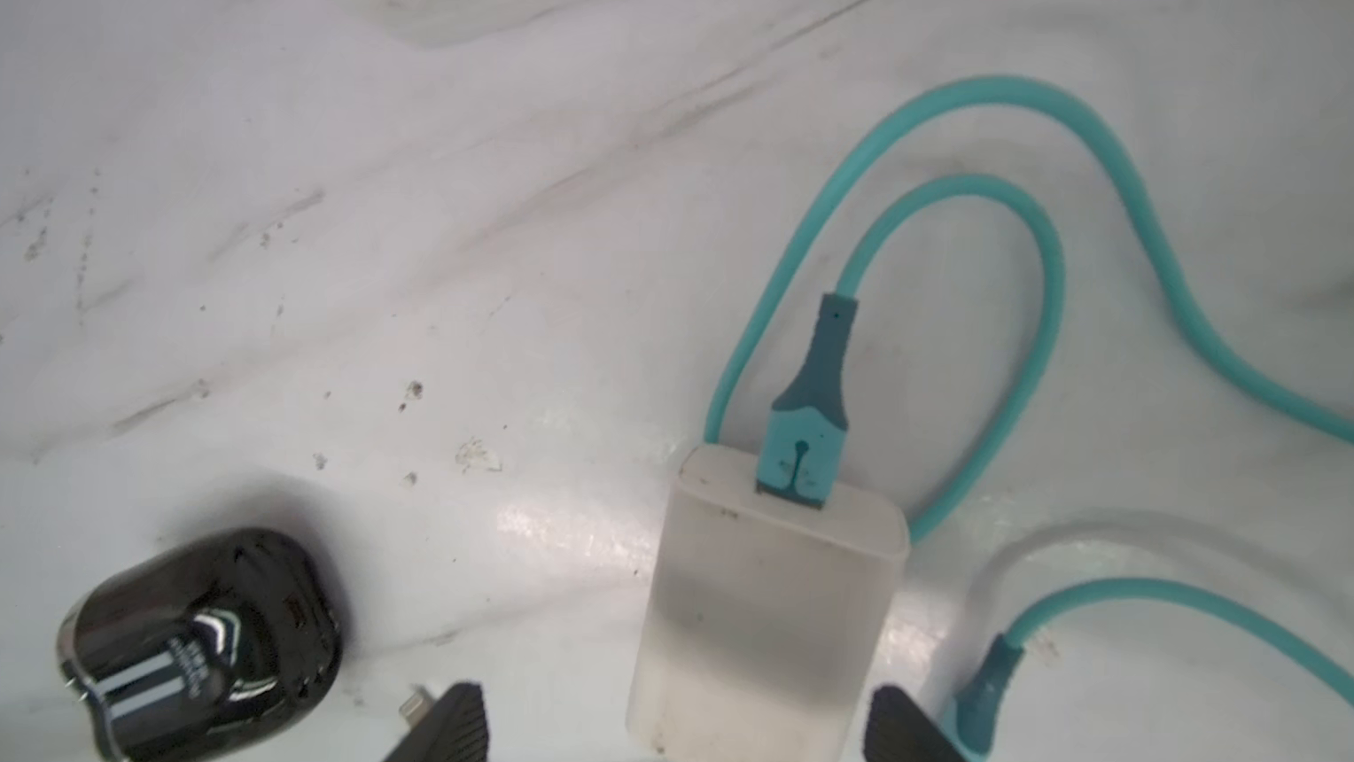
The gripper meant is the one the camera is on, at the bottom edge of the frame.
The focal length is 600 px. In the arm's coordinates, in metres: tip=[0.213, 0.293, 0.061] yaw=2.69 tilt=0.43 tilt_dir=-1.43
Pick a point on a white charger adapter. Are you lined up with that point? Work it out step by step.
White charger adapter: at (775, 574)
Where the gripper would land: (700, 675)
Gap right in the image ≈ 0.013 m
Gap up in the image ≈ 0.020 m
Image right, in the arm's axes = (cos(yaw), sin(yaw)) = (cos(2.69), sin(2.69)) = (-0.900, 0.436)
Image up, in the arm's axes = (-sin(yaw), cos(yaw)) = (-0.436, -0.900)
Move = gap right · image right + gap up · image up = 0.013 · (-0.900, 0.436) + 0.020 · (-0.436, -0.900) = (-0.020, -0.012) m
New position = tip + move = (0.213, 0.293) + (-0.020, -0.012) = (0.193, 0.281) m
Distance to move = √((-0.020)² + (-0.012)²) = 0.023 m
Lined up (within 0.02 m)? 0.023 ≥ 0.02, so no
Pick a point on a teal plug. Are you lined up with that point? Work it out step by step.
Teal plug: at (811, 423)
Where the gripper would land: (700, 675)
Gap right in the image ≈ 0.018 m
Gap up in the image ≈ 0.045 m
Image right, in the arm's axes = (cos(yaw), sin(yaw)) = (cos(2.69), sin(2.69)) = (-0.900, 0.436)
Image up, in the arm's axes = (-sin(yaw), cos(yaw)) = (-0.436, -0.900)
Move = gap right · image right + gap up · image up = 0.018 · (-0.900, 0.436) + 0.045 · (-0.436, -0.900) = (-0.036, -0.033) m
New position = tip + move = (0.213, 0.293) + (-0.036, -0.033) = (0.177, 0.260) m
Distance to move = √((-0.036)² + (-0.033)²) = 0.049 m
Lined up (within 0.02 m)? 0.049 ≥ 0.02, so no
